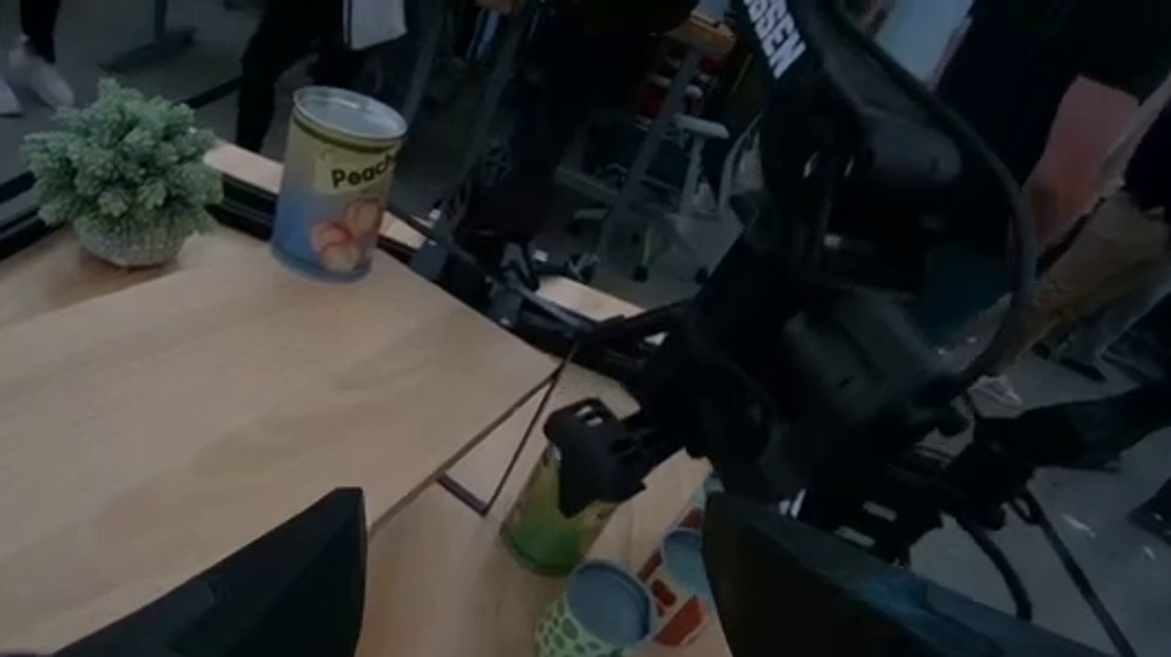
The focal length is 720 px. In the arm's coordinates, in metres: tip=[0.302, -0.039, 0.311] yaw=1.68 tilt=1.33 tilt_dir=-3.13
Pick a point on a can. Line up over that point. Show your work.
Can: at (348, 129)
Where the gripper would land: below the picture
Gap right in the picture ≈ -0.073 m
Gap up in the picture ≈ 0.348 m
Picture right, in the arm's axes = (cos(yaw), sin(yaw)) = (cos(1.68), sin(1.68)) = (-0.109, 0.994)
Picture up, in the arm's axes = (-sin(yaw), cos(yaw)) = (-0.994, -0.109)
Move = gap right * picture right + gap up * picture up = -0.073 * (-0.109, 0.994) + 0.348 * (-0.994, -0.109) = (-0.338, -0.110) m
New position = tip + move = (0.302, -0.039) + (-0.338, -0.110) = (-0.036, -0.149) m
Length of the move = sqrt((-0.338)^2 + (-0.110)^2) = 0.355 m
Lined up already (within 0.02 m)? 0.355 >= 0.02, so no
